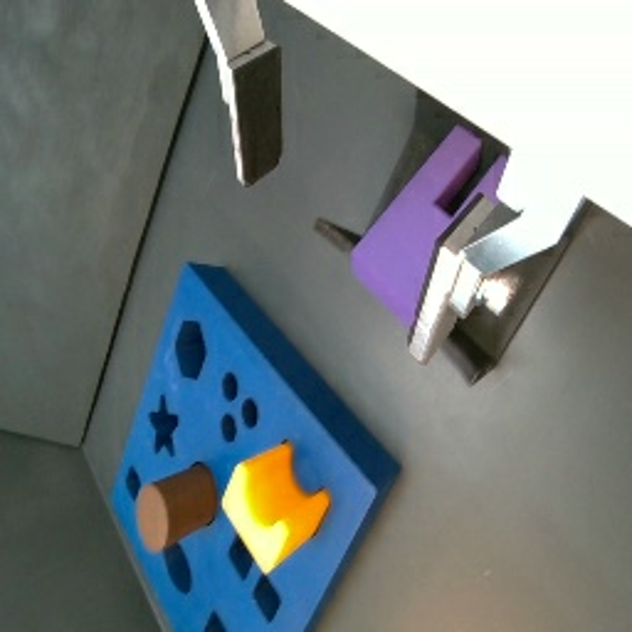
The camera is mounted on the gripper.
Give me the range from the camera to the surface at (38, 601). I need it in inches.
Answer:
16.8 in.
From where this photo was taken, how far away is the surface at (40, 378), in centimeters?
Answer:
It's about 50.2 cm away.
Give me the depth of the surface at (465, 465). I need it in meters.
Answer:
Depth: 0.270 m.
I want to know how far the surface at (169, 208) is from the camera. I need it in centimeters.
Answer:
44.7 cm.
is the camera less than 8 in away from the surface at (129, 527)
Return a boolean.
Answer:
false
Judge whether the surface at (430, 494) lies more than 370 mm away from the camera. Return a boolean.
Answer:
false
